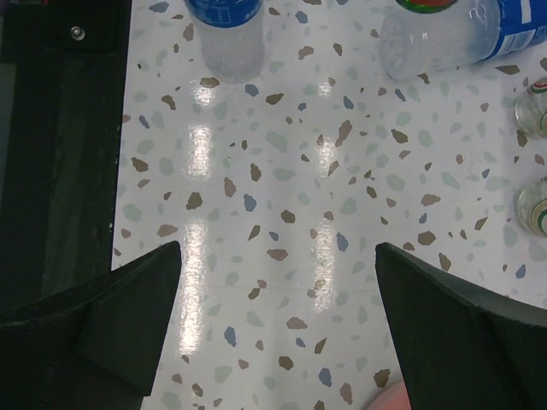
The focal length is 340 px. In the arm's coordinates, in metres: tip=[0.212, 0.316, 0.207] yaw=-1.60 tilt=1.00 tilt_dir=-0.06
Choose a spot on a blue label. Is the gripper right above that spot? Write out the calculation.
Blue label: at (217, 13)
Spot straight below the gripper: (271, 251)
Offset right in the picture: about -0.042 m
Offset up in the picture: about 0.174 m
Picture right, in the arm's axes = (cos(yaw), sin(yaw)) = (cos(-1.60), sin(-1.60)) = (-0.029, -1.000)
Picture up, in the arm's axes = (-sin(yaw), cos(yaw)) = (1.000, -0.029)
Move = offset right * picture right + offset up * picture up = -0.042 * (-0.029, -1.000) + 0.174 * (1.000, -0.029) = (0.175, 0.037) m
Goal = tip + move = (0.212, 0.316) + (0.175, 0.037) = (0.387, 0.353) m
Distance to move = sqrt(0.175^2 + 0.037^2) = 0.179 m
Lined up (within 0.02 m)? 0.179 >= 0.02, so no
